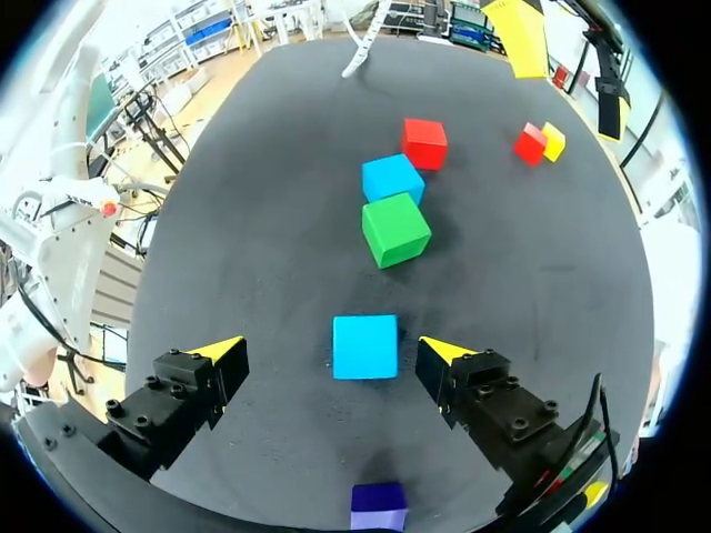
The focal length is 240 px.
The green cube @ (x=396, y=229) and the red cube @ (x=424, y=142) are 7.8 cm apart.
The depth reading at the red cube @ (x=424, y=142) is 14.6 cm.
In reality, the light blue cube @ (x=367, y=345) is 2.9 cm wide.
